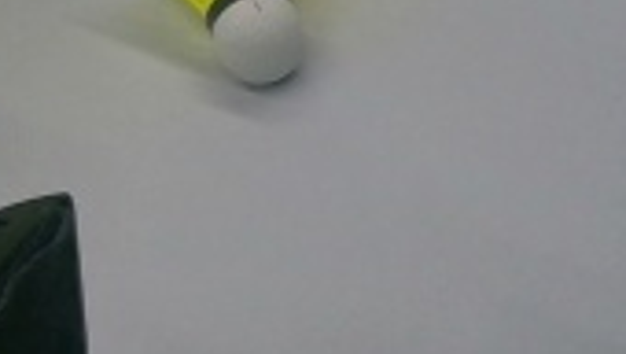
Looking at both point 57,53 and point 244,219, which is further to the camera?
point 57,53

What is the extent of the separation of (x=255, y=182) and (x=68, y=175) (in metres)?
0.054

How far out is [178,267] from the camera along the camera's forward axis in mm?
194

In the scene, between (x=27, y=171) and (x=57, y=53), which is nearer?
(x=27, y=171)

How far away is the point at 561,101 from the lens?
22.2 centimetres

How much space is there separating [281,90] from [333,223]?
5.7 cm

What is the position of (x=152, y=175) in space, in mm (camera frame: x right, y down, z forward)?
(-44, 0, 219)

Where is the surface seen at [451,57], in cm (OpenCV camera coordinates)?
(4.2, -3.6, 24.2)

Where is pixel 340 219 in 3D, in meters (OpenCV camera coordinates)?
(0.007, 0.011, 0.199)

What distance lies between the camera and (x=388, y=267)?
0.187 meters

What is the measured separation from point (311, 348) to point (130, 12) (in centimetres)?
15.7

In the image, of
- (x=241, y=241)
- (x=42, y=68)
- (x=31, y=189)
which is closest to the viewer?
(x=241, y=241)

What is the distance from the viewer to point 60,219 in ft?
0.302

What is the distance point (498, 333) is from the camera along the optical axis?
17.0 cm

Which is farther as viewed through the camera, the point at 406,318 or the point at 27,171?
the point at 27,171

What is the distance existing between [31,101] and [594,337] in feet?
0.586

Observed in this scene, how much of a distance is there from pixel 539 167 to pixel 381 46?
7.0cm

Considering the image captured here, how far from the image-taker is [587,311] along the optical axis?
0.172m

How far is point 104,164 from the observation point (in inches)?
8.86

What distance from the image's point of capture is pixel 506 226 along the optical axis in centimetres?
19.1

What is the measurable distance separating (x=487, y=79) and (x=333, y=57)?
48 millimetres

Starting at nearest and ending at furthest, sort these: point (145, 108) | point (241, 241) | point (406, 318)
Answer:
1. point (406, 318)
2. point (241, 241)
3. point (145, 108)

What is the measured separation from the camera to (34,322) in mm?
82
